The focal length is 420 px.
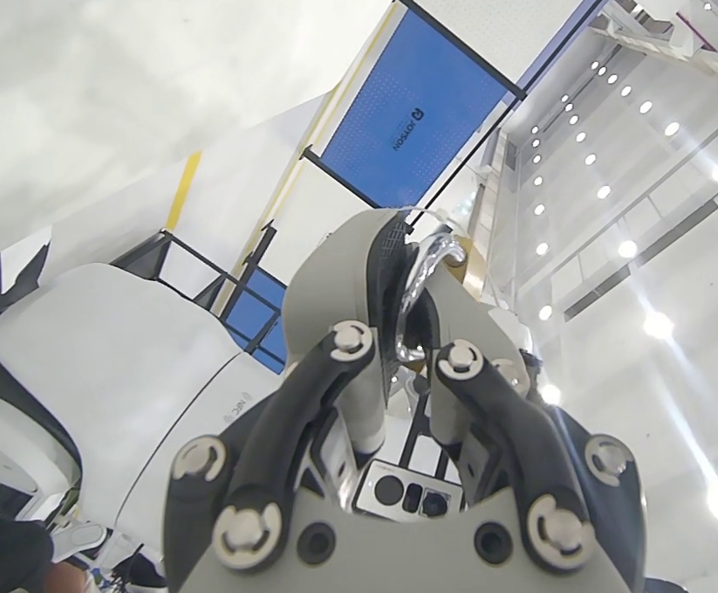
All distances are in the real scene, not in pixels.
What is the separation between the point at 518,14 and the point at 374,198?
1883 millimetres

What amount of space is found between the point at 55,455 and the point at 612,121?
11.179m

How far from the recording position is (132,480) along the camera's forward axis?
1.465 ft

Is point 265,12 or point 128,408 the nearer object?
point 265,12

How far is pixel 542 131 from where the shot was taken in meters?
10.588

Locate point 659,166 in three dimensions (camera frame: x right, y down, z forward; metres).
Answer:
(6.091, -2.606, 7.478)

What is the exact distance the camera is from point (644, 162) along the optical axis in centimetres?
781.2

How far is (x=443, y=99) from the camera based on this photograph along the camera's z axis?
10.088 ft

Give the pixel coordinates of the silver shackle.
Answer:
(423, 268)

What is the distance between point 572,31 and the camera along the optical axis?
2.516 meters

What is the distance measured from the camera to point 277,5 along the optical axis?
1.121 ft

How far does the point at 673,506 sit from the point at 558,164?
25.103ft

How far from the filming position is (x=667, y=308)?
705.3 centimetres

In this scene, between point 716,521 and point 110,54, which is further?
point 716,521

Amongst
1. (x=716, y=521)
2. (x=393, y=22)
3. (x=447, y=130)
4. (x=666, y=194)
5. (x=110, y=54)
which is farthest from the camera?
(x=666, y=194)

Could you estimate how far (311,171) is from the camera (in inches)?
154.21

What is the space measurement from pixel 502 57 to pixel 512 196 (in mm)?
8575

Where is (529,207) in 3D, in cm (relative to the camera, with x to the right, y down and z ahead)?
(442.8, -229.4, 1025.7)
